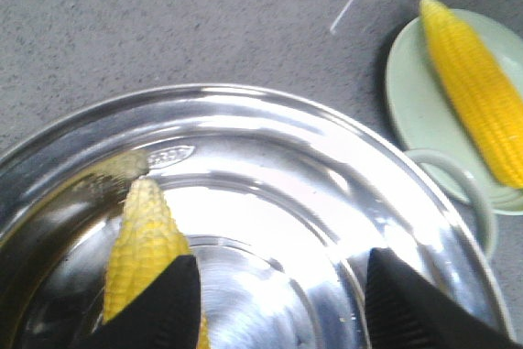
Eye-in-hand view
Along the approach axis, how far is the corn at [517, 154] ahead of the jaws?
259 millimetres
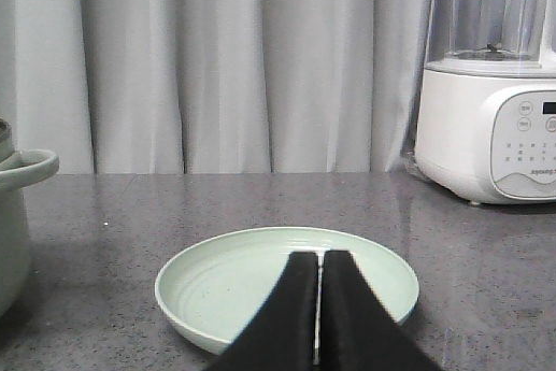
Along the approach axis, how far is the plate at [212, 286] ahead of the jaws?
269 millimetres
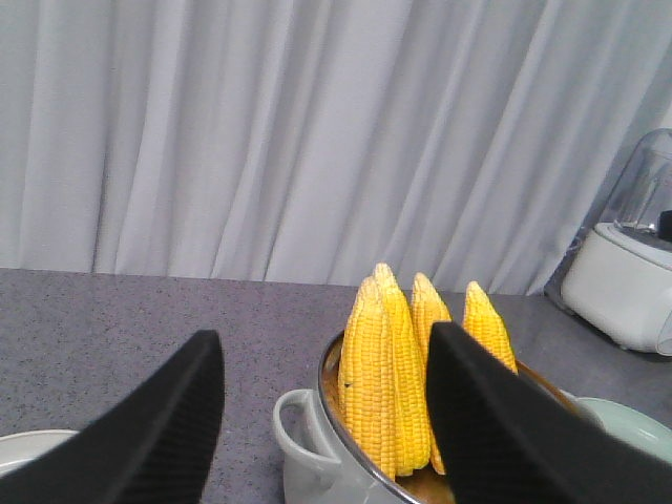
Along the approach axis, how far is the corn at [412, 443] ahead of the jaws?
236 millimetres
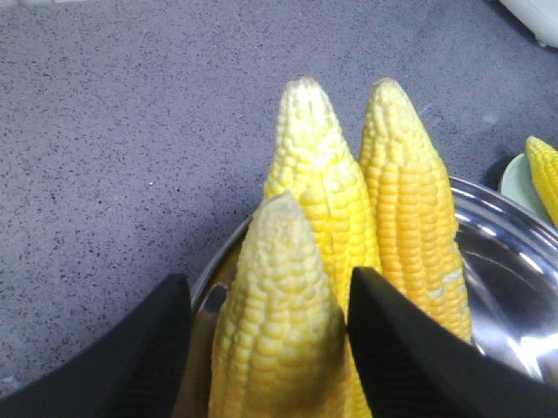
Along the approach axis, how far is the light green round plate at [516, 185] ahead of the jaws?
310 millimetres
